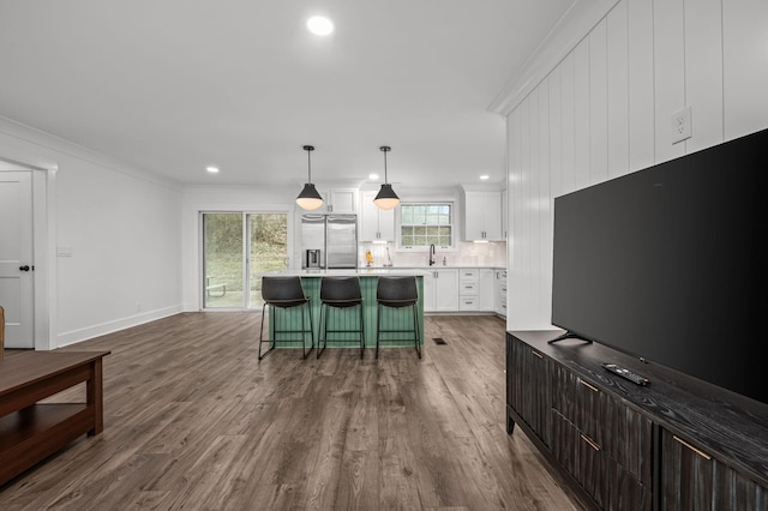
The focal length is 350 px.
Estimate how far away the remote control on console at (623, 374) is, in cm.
141.1
